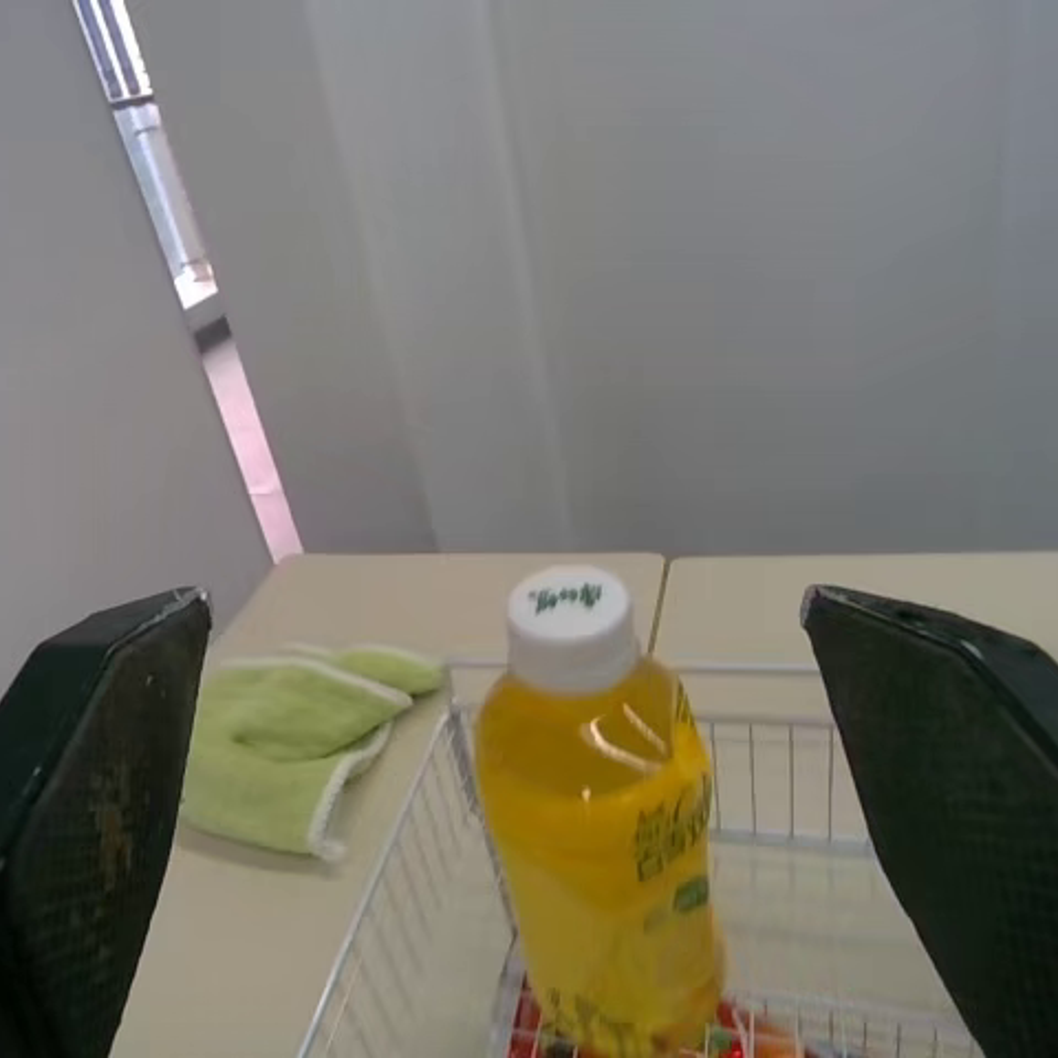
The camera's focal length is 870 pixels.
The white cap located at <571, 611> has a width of 0.028 m.
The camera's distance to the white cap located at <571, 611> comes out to 0.203 m.
